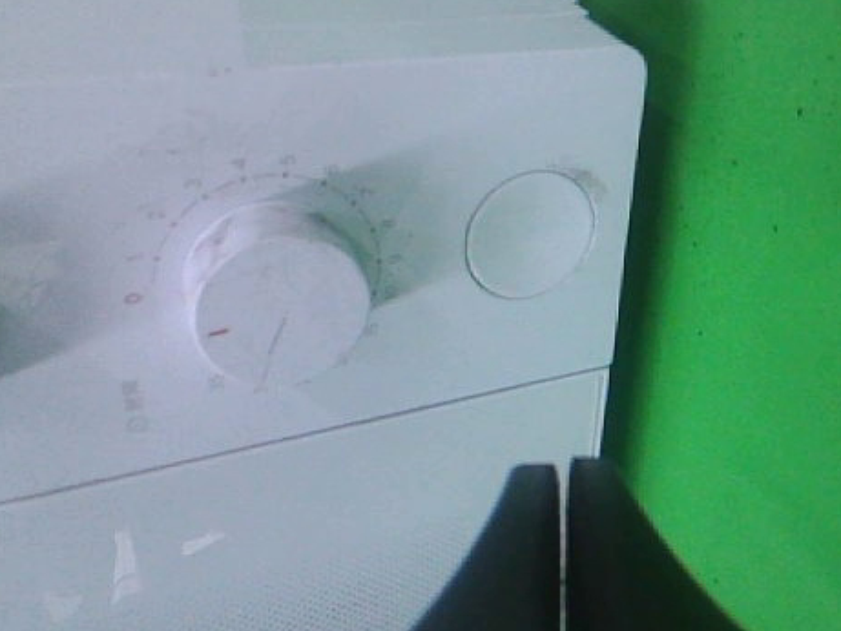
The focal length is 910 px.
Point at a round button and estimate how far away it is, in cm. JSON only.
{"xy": [531, 232], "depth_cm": 22.4}
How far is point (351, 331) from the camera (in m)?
0.20
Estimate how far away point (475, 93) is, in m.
0.20
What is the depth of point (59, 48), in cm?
17.7
